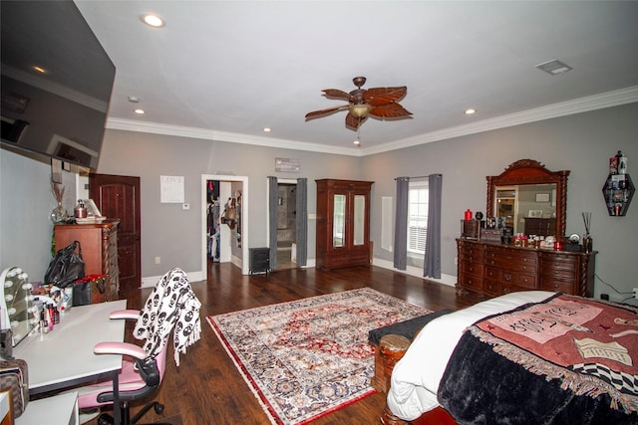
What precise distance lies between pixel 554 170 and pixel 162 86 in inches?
206

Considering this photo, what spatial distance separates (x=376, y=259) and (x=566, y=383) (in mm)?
5874

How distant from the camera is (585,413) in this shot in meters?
1.17

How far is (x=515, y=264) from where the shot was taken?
418cm

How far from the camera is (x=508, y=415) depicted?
4.37ft

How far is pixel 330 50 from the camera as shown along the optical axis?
251cm

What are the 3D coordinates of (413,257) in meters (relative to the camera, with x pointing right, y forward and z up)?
(2.02, 6.23, -0.96)

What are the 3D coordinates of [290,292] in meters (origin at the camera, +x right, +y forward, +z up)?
(-0.48, 4.93, -1.35)

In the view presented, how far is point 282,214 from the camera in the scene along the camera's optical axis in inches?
340

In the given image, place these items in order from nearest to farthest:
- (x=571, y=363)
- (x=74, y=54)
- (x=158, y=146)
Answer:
(x=571, y=363) → (x=74, y=54) → (x=158, y=146)

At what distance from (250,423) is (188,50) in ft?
9.83

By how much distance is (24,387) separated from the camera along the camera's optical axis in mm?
1222

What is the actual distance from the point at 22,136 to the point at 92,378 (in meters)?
1.26

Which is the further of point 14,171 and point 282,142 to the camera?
point 282,142

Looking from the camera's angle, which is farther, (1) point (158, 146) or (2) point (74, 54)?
(1) point (158, 146)

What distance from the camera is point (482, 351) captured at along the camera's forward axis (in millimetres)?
1526

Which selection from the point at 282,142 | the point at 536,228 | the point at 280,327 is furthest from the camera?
the point at 282,142

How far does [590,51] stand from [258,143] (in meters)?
5.03

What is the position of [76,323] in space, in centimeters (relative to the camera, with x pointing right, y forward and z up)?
(-159, 190, -73)

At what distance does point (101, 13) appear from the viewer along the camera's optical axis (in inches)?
79.7

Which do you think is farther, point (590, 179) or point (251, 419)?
point (590, 179)

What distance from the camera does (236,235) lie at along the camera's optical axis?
264 inches

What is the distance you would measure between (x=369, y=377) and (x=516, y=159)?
3.98 meters
